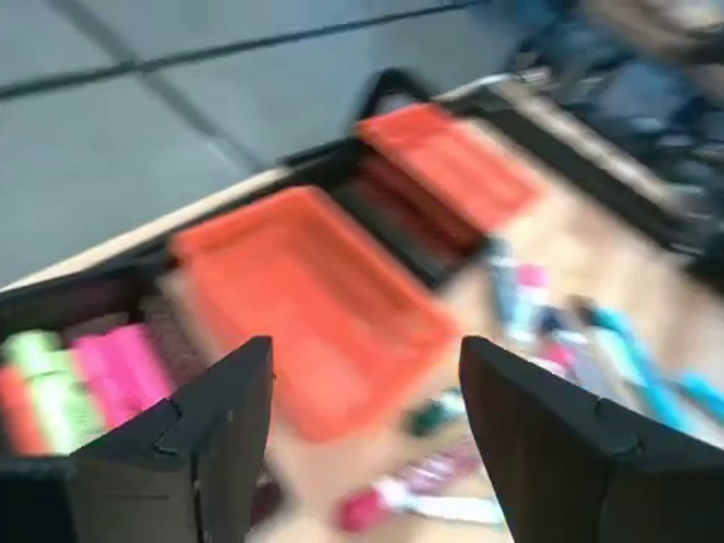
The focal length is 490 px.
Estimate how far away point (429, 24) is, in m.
3.38
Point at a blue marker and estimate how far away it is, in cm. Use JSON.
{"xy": [696, 386], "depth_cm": 41.8}
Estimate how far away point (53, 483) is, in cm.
3.5
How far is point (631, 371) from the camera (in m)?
0.41
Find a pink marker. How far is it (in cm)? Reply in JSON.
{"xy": [150, 382], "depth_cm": 26.4}
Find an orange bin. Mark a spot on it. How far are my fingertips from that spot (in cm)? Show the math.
Where the fingertips would meet: at (371, 361), depth ≈ 11.0 cm
Orange bin: at (297, 281), depth ≈ 36.2 cm
Forward = object depth − fingertip depth = 36.2 − 11.0 = 25.2 cm
Right of the fingertips ≈ -3.1 cm
Down from the fingertips ≈ -1.5 cm
Total distance = √(forward² + right² + down²) = √(25.2² + (-3.1)² + (-1.5)²) = 25.4 cm
